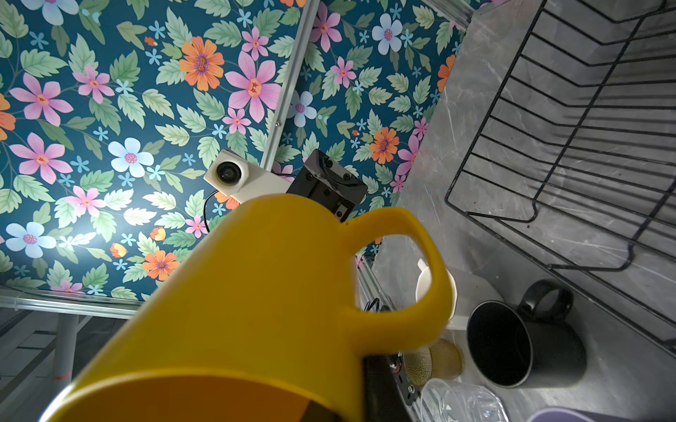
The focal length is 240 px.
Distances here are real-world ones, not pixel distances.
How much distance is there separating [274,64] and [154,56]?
0.259 m

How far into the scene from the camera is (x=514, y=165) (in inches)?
15.89

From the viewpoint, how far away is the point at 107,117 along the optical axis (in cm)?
54.1

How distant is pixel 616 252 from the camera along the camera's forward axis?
0.869 ft

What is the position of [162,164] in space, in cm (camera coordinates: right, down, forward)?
(-48.3, -9.2, 59.6)

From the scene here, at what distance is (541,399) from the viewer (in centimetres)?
29.3

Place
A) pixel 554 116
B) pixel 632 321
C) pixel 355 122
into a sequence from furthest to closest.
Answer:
pixel 355 122, pixel 554 116, pixel 632 321

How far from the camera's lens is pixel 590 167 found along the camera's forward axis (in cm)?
30.5

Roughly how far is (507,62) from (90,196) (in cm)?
98.9

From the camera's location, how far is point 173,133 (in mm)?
583

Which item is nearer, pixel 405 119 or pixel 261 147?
pixel 261 147

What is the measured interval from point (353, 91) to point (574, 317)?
62.7 cm

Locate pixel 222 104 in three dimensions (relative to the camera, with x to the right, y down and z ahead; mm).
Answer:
(-328, -233, 591)

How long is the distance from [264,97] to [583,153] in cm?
64.3

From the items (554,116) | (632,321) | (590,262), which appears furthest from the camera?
(554,116)

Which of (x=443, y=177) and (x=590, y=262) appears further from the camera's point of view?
(x=443, y=177)

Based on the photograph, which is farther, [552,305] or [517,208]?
[517,208]

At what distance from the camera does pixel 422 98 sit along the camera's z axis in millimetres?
721

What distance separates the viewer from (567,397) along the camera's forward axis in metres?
0.273

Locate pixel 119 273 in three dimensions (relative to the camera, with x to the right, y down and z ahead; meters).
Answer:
(-0.639, 0.178, 0.646)

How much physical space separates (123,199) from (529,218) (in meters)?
0.882

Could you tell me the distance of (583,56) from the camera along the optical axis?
1.143ft

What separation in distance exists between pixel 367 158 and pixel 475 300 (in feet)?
1.648
